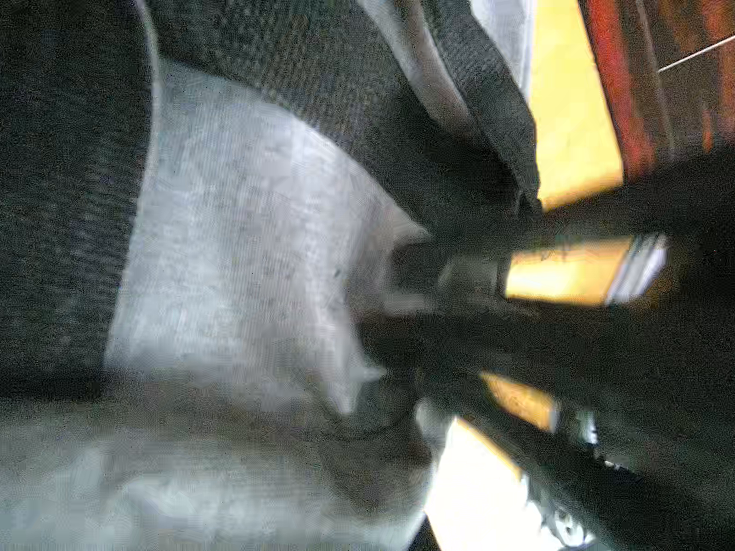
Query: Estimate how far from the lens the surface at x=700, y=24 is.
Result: 31.5 centimetres
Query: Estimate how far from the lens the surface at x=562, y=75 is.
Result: 29.1 centimetres
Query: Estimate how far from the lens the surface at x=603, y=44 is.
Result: 34.3 centimetres
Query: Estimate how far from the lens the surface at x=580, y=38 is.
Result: 31.5 centimetres
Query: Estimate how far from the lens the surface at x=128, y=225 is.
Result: 5.6 centimetres
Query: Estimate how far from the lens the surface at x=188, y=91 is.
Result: 5.8 centimetres
